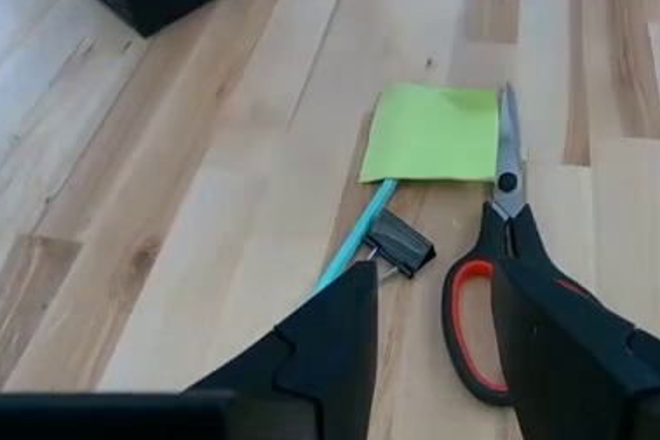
With the gripper at the image centre, which of its sides is less likely to bump the red-handled scissors seen at (490,239), left or right?
1) right
2) left
2
Is the red-handled scissors seen at (490,239)'s pixel column index in the image higher than the teal pen seen at (356,246)'s?
1) no
2) yes
2
